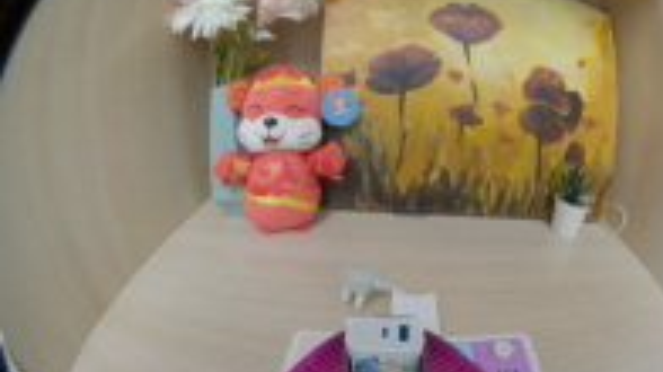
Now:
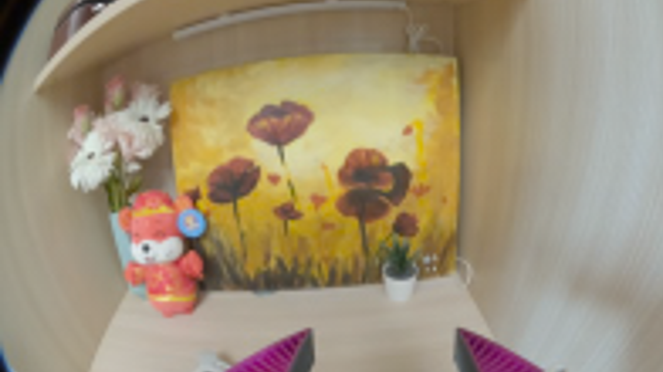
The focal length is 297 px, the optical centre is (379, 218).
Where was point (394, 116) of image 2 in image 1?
[570, 47]
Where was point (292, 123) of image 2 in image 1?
[480, 25]
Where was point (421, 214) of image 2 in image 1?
[588, 148]
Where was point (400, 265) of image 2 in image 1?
[571, 196]
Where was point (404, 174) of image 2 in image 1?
[578, 102]
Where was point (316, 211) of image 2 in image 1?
[497, 120]
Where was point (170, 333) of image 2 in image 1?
[273, 252]
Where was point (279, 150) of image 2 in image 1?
[464, 48]
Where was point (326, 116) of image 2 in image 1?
[513, 29]
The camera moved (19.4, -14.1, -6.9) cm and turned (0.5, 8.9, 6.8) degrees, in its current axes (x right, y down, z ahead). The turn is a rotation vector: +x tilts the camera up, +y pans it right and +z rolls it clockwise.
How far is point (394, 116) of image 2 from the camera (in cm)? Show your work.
Match in image 1: (570, 47)
Lens distortion: too large to triangulate
Estimated depth ≈ 45.1 cm
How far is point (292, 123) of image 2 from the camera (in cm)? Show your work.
Match in image 1: (480, 25)
Lens distortion: too large to triangulate
Estimated depth ≈ 43.4 cm
